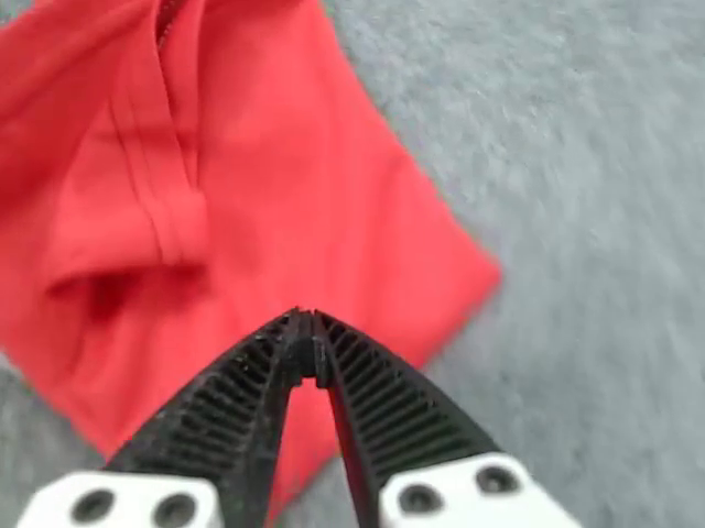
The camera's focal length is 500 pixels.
estimated depth of the spot at (44, 175): 18.3 centimeters
distance between the spot at (440, 386) and the spot at (44, 175): 17.0 centimeters
the spot at (579, 288)–the spot at (598, 405) distance: 5.0 centimeters
the spot at (62, 106) ↔ the spot at (608, 252) distance: 22.3 centimeters
farther of the spot at (608, 252) and the spot at (62, 106): the spot at (608, 252)
depth reading for the spot at (440, 386): 20.3 centimeters
lens-to-spot at (598, 405) distance: 21.4 centimeters
